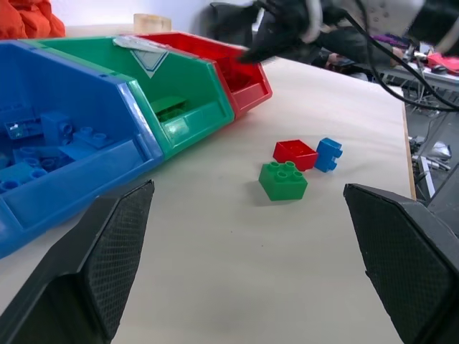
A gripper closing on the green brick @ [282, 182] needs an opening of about 42 millimeters.
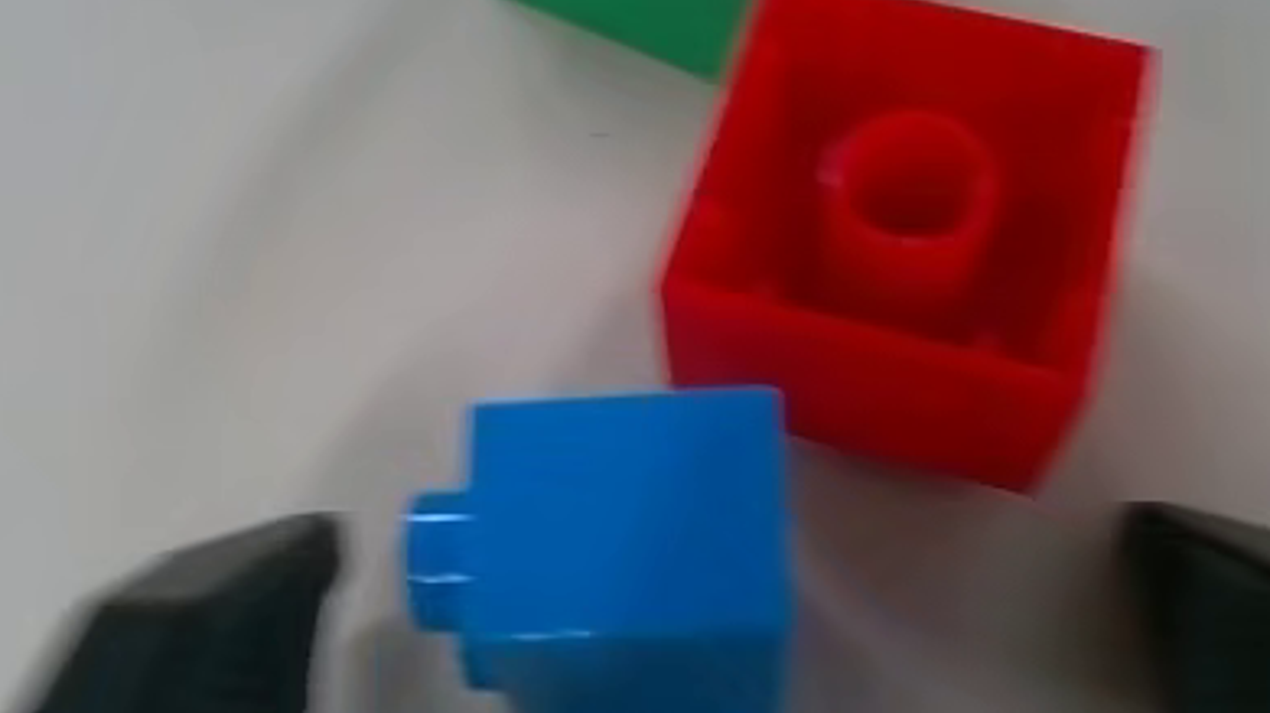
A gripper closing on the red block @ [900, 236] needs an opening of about 31 millimeters.
